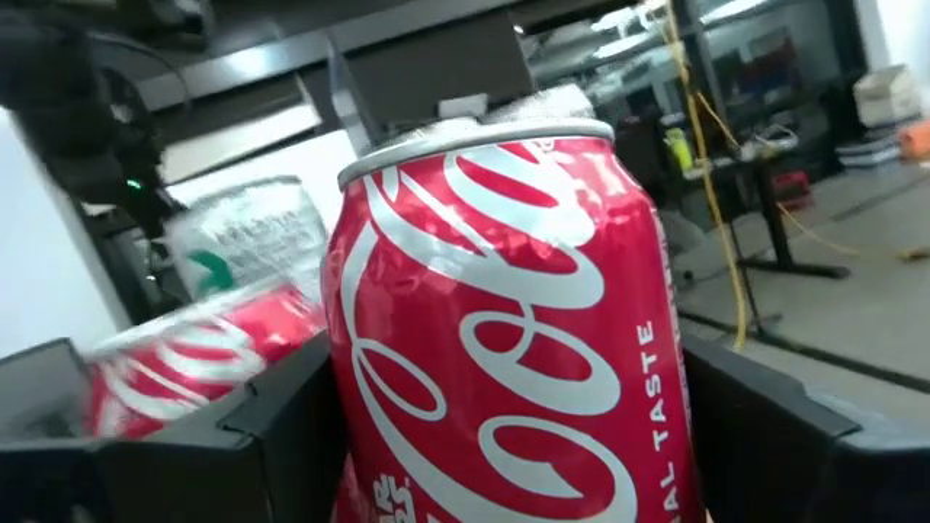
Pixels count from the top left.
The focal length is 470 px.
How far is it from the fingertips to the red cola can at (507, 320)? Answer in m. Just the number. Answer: 0.045
